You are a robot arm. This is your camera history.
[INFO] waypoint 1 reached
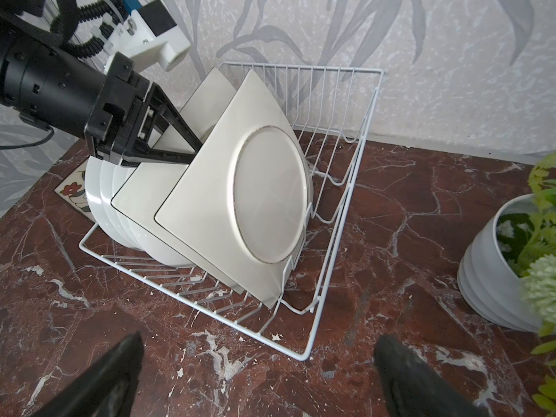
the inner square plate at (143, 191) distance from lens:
21.6 centimetres
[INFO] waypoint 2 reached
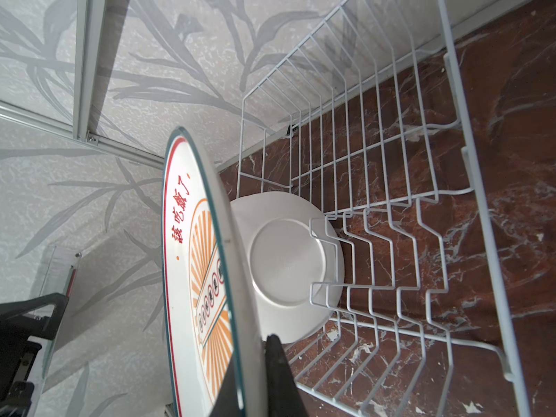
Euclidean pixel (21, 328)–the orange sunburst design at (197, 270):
22.5 centimetres
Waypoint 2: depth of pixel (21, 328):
22.0 centimetres
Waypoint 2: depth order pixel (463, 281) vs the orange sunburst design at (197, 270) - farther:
pixel (463, 281)
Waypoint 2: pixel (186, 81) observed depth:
46.5 centimetres
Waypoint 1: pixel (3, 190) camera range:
54.0 centimetres
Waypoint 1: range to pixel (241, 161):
24.3 centimetres
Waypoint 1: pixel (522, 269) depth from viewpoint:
25.2 centimetres
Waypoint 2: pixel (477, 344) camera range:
25.0 centimetres
